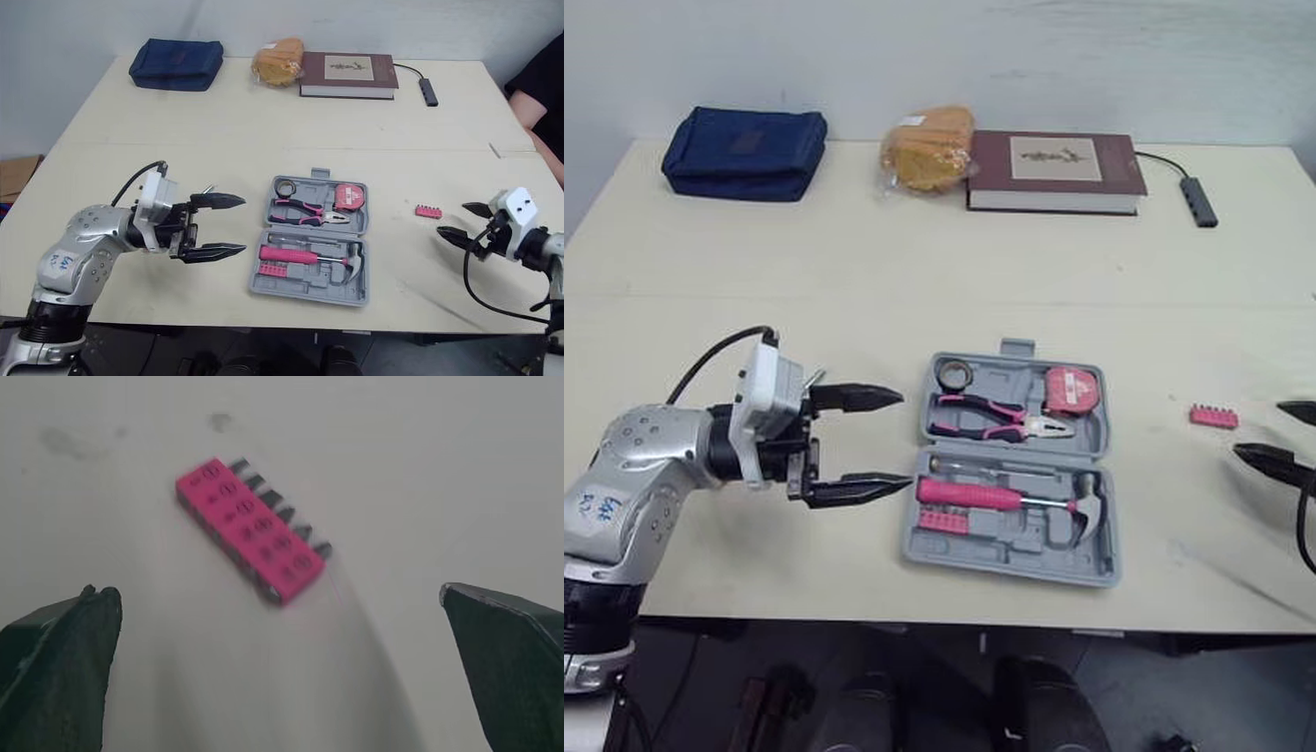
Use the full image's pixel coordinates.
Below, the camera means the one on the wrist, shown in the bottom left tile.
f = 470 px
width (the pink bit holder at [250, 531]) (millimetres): 20
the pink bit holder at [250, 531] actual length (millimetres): 51
